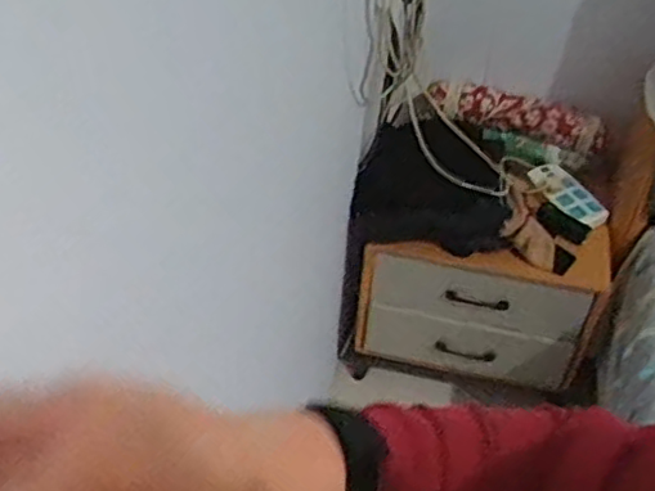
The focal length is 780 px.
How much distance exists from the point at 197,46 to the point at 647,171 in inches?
32.13

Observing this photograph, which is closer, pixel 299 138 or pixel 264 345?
pixel 299 138

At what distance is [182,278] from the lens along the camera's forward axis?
1.620 meters

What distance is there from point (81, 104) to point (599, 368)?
1046mm

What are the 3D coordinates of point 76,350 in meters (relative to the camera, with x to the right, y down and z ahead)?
(-0.528, 0.221, 1.656)

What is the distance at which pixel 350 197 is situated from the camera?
150.0 centimetres

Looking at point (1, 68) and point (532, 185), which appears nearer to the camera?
point (1, 68)

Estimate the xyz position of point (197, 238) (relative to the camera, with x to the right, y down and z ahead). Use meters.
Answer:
(-0.261, -0.014, 1.573)

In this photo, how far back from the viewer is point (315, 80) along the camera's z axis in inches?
50.32

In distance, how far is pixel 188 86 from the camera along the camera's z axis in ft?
4.402

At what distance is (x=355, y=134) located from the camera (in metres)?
1.379

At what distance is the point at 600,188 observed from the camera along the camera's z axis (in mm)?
1512

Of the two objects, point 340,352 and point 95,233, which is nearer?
point 95,233

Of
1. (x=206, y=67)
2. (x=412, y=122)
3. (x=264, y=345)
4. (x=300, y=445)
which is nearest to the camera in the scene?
(x=300, y=445)

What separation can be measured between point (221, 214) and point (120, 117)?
27.1 cm

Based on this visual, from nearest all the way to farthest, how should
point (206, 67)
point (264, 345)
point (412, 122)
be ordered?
point (206, 67) < point (412, 122) < point (264, 345)

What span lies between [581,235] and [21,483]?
51.73 inches

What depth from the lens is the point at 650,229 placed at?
137.1 centimetres

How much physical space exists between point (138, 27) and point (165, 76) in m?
0.100

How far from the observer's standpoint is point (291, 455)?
1.155ft

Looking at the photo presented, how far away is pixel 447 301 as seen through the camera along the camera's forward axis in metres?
1.550

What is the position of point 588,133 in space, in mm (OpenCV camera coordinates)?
(510, -220, 1500)

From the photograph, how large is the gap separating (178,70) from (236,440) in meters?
1.071
